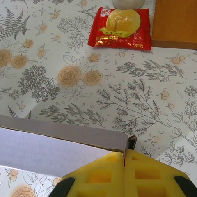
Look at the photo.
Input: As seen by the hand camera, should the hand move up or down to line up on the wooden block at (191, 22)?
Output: Up
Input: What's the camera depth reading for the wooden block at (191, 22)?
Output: Roughly 25.7 centimetres
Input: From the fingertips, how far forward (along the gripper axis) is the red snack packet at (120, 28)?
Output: Roughly 22.7 centimetres
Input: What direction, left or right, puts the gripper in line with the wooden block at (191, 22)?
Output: Right
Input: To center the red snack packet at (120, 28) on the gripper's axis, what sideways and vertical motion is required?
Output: Left 0.2 centimetres, up 6.4 centimetres
